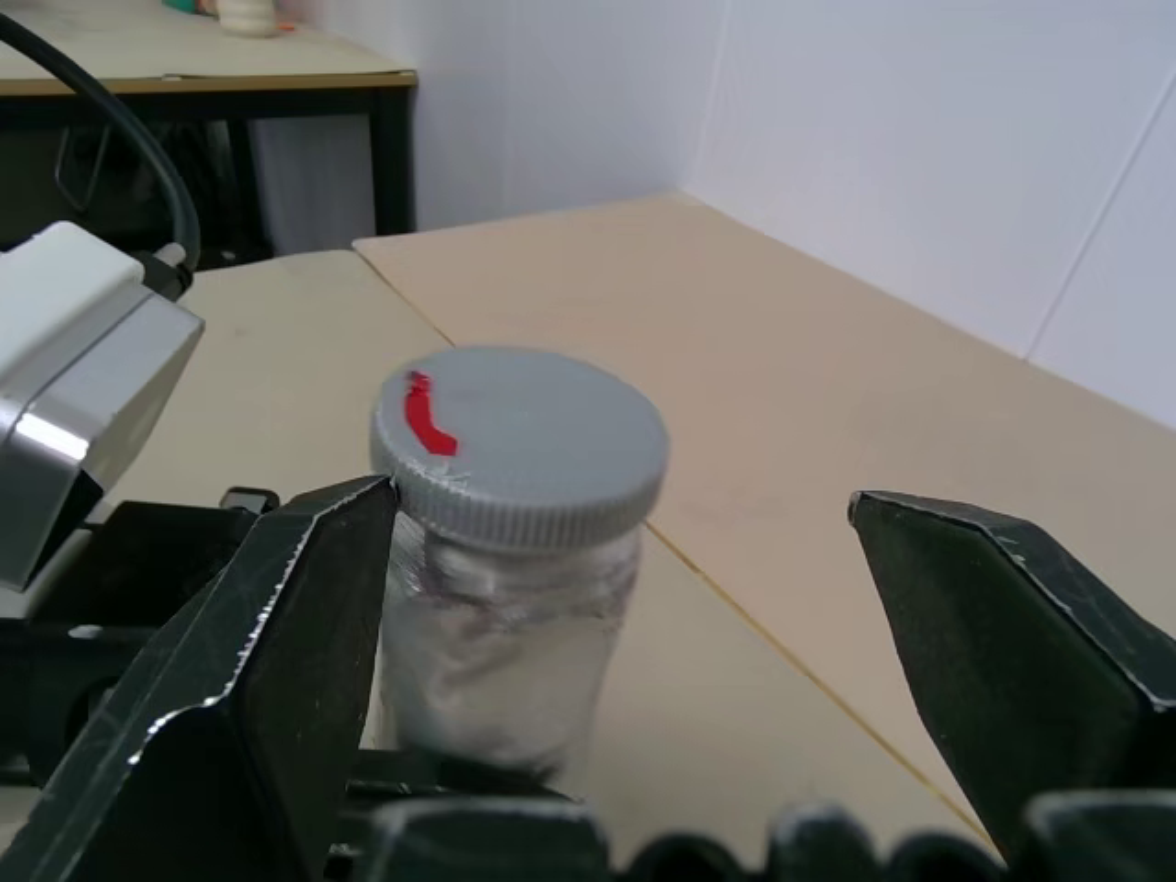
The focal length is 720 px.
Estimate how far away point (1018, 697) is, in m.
0.07
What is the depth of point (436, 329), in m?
0.53
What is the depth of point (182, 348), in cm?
11.5
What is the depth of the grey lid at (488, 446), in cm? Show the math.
Physical size ≈ 4.2 cm
Endpoints: (371, 434), (663, 466)
Apparent size = √((663 − 371)² + (466 − 434)²) = 294 px
Depth = focal length × physical size ÷ apparent size = 720 × 4.2 ÷ 294 = 10.3 cm
